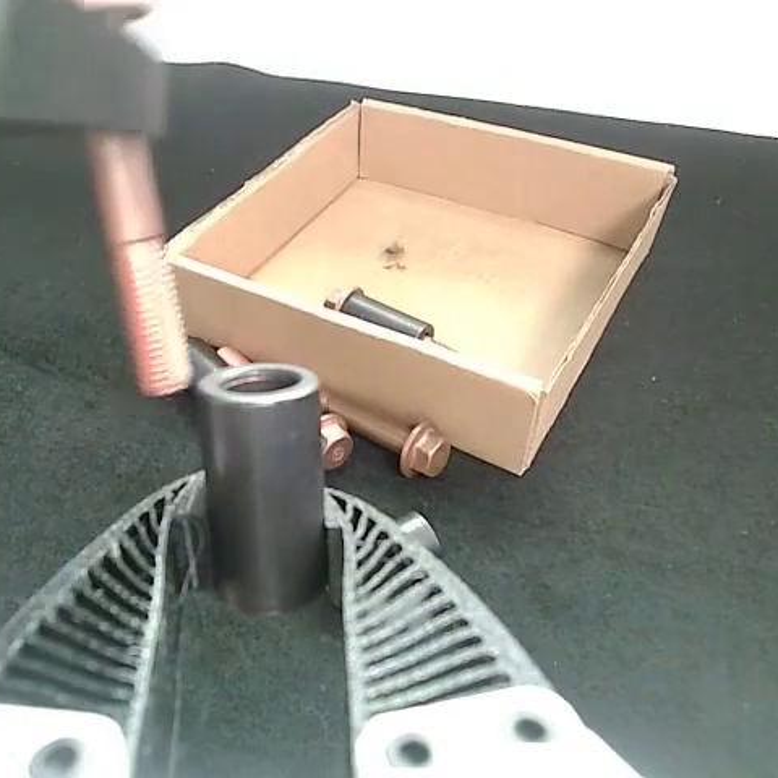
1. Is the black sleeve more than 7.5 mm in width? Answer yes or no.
Yes.
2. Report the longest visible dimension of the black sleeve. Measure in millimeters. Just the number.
39
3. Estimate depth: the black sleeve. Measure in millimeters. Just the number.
110
